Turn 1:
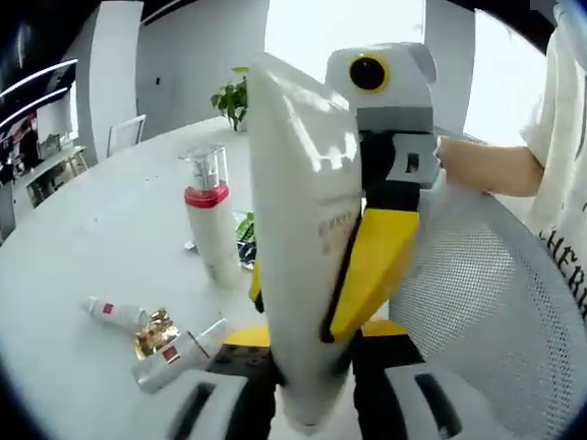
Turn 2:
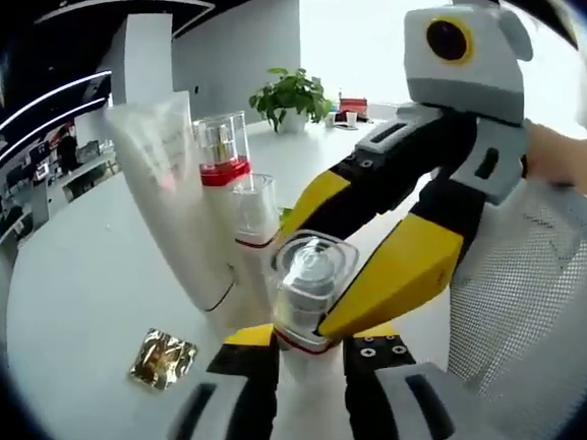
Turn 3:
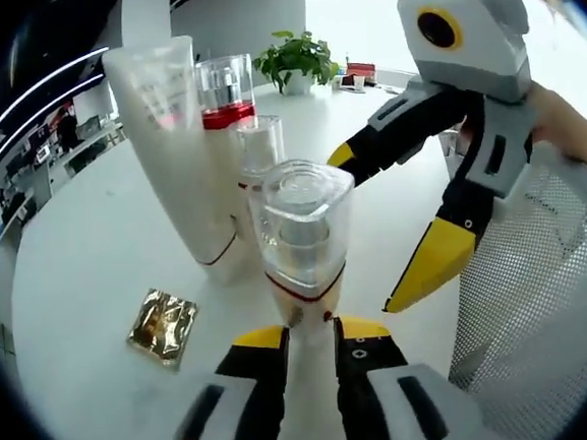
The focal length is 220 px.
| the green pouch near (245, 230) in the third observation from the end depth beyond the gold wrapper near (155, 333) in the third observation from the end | 160 mm. |
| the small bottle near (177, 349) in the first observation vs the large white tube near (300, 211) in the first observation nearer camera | The large white tube. |
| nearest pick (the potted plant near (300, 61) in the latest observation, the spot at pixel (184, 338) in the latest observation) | The spot at pixel (184, 338) in the latest observation. |
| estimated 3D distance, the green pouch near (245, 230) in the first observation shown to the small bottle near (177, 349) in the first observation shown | 217 mm. |
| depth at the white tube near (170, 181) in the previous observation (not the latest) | 106 mm. |
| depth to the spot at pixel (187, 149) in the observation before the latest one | 117 mm. |
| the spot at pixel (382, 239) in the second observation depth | 263 mm. |
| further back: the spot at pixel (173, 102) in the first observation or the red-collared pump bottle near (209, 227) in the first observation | The spot at pixel (173, 102) in the first observation. |
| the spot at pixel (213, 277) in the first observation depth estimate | 238 mm. |
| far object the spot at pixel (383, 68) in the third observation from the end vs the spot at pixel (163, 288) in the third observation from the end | The spot at pixel (163, 288) in the third observation from the end. |
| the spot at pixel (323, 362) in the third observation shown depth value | 122 mm. |
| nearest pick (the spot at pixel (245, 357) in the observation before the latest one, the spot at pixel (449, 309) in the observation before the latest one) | The spot at pixel (245, 357) in the observation before the latest one. |
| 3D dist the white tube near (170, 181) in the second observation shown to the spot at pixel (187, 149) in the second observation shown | 24 mm. |
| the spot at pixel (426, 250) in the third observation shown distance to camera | 75 mm. |
